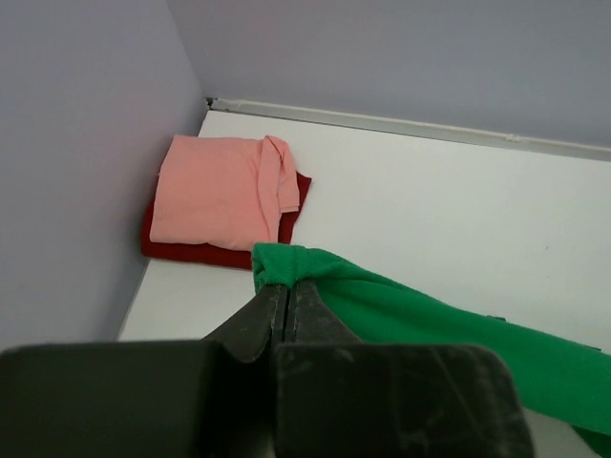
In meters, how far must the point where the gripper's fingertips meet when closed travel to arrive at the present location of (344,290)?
0.029

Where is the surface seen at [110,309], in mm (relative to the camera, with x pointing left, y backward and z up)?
(311, -582, -118)

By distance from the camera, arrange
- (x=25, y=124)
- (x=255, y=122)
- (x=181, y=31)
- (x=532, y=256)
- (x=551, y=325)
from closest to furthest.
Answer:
(x=25, y=124) < (x=551, y=325) < (x=532, y=256) < (x=181, y=31) < (x=255, y=122)

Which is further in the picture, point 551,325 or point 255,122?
point 255,122

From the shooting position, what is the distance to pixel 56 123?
1.415 ft

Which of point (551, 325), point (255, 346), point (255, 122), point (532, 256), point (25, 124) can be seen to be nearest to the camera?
point (255, 346)

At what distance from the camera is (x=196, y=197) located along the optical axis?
23.81 inches

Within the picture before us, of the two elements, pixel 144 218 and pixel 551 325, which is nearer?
pixel 551 325

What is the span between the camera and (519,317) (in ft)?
1.820

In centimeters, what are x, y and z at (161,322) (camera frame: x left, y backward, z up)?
(22.7, -57.8, -13.6)

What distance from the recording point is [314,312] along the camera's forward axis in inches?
3.85

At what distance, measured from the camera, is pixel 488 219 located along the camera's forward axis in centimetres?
62.5

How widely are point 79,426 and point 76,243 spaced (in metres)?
0.548

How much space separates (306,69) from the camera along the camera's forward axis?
665 mm

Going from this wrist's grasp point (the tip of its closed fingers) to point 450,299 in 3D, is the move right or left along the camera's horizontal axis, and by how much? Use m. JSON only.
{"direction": "right", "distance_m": 0.224}

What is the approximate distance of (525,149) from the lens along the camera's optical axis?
0.688 metres

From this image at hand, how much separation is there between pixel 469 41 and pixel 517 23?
0.065 meters

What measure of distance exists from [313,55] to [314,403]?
68.5 cm

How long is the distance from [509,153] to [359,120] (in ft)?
0.927

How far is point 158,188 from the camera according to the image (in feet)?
1.983

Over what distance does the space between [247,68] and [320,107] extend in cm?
15.7

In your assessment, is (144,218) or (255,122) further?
(255,122)

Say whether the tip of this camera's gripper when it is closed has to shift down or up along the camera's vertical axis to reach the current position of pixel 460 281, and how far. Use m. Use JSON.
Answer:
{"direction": "down", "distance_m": 0.057}

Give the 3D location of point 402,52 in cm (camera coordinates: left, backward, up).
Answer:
(-15.1, -59.4, 29.2)

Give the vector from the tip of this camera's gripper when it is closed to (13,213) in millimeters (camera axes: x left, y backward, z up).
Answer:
(310, -247, 39)

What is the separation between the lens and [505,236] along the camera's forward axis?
24.05 inches

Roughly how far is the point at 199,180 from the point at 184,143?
91 millimetres
